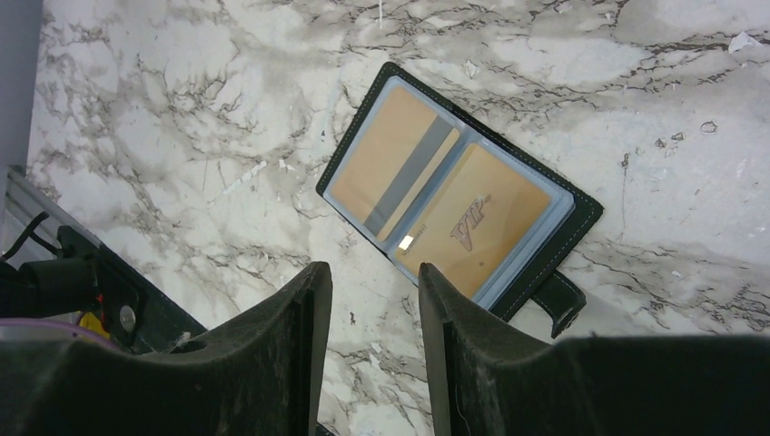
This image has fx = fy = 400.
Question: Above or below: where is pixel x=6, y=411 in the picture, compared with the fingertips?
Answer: Below

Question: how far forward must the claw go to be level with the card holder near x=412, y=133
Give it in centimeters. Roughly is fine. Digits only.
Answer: 11

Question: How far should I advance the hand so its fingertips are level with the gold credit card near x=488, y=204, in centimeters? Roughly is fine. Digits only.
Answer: 7

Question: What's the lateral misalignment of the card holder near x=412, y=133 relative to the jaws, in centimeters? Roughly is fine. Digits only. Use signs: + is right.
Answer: 2

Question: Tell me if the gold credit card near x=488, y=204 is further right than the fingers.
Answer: Yep

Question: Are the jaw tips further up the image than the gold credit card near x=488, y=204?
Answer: Nope

